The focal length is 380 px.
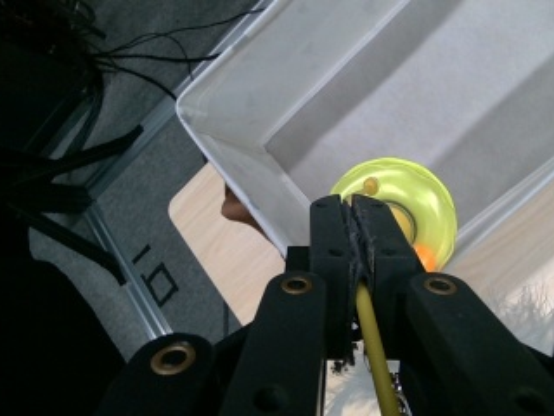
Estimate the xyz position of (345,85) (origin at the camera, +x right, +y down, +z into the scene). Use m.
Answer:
(0.092, -0.164, 0.497)

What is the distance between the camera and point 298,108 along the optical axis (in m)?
0.522

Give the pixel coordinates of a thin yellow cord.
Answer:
(371, 333)

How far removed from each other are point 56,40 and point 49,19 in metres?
0.077

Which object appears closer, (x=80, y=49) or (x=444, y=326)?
(x=444, y=326)

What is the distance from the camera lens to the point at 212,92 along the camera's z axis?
39.4 cm

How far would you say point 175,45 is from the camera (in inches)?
56.21

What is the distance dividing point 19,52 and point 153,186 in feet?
1.909

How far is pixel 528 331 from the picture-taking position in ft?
1.310

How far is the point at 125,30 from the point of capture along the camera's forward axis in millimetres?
1526

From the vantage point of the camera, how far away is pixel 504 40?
421 millimetres

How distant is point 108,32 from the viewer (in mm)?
1562

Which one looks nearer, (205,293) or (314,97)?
(314,97)

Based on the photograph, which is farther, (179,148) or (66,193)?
(66,193)

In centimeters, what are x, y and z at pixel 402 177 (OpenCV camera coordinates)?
(5.8, -1.4, 16.9)

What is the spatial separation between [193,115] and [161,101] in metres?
1.132

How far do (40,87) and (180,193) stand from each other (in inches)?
44.76

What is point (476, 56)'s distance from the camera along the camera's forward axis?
43.3cm
